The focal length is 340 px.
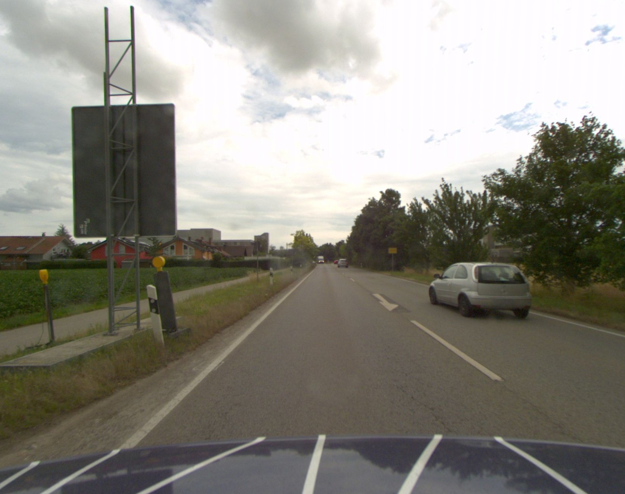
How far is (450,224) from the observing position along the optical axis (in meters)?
21.0

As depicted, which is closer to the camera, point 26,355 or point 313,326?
point 26,355

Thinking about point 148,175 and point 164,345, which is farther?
point 148,175

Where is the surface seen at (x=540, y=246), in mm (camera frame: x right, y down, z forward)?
(8381, -19, 12301)

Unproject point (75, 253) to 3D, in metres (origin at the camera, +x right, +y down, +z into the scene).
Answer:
(-46.99, 1.46, 70.04)

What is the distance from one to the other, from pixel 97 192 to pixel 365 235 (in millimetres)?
40359

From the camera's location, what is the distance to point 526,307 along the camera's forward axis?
6572mm

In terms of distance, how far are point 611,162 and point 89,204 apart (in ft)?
50.1

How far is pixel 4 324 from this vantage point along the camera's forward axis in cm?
1018

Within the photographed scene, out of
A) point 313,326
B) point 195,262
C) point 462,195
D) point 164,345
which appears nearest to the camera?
point 164,345

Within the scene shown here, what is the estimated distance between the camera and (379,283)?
22465 millimetres

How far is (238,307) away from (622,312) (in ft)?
36.6

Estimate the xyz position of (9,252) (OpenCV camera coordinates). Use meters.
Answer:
(-54.48, 1.15, 63.78)

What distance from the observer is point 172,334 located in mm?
6187

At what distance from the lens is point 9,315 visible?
10702mm

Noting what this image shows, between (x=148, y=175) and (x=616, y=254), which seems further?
(x=616, y=254)

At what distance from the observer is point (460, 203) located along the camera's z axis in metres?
22.3

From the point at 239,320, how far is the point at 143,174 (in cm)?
426

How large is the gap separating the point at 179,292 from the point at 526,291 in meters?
18.5

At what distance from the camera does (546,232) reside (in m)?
11.7

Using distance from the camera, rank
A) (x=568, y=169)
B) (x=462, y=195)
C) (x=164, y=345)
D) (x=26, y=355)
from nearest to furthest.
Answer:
(x=164, y=345), (x=26, y=355), (x=568, y=169), (x=462, y=195)

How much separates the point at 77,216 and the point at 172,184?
1939 mm

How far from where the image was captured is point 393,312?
10118 mm
